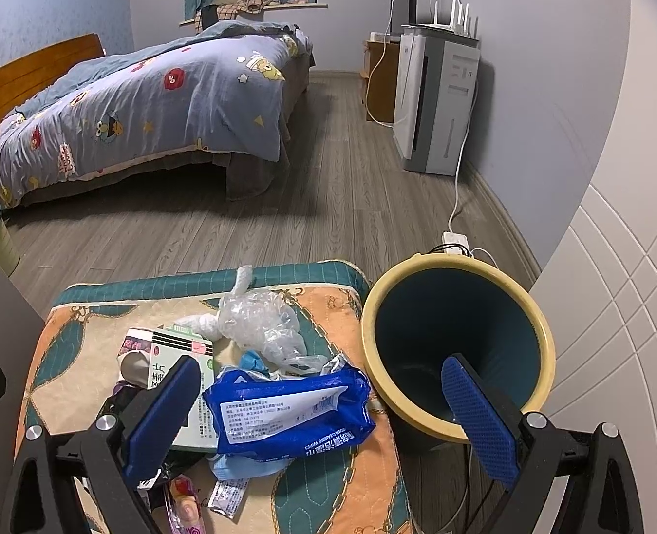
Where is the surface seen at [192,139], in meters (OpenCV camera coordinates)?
(-0.418, -0.401, 0.803)

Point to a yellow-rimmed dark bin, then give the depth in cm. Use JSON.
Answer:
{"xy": [459, 343], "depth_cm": 47.4}

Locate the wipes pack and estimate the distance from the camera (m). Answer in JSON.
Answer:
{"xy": [291, 411], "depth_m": 0.228}

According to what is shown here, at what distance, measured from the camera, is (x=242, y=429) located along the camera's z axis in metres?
0.205

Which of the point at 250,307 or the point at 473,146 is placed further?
the point at 473,146

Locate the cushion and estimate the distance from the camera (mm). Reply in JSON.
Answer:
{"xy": [315, 504], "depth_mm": 208}

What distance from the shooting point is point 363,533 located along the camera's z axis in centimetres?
18.7

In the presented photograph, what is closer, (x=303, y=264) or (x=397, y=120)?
(x=303, y=264)

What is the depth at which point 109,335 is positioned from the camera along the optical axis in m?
0.336

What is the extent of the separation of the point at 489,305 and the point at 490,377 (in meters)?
0.127

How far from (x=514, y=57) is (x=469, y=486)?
1161 millimetres

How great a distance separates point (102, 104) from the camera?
741 mm

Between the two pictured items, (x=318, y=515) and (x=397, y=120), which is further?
(x=397, y=120)

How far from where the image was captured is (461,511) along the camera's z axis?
0.352m

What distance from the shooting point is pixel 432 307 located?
44.4 centimetres

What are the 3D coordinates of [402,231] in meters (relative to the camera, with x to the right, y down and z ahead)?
(0.223, -0.107, 0.881)

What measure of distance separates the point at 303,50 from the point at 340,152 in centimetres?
68.9

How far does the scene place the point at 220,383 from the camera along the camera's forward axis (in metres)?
0.234

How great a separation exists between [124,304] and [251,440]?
29.8 cm

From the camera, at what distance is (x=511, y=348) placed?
1.238 ft
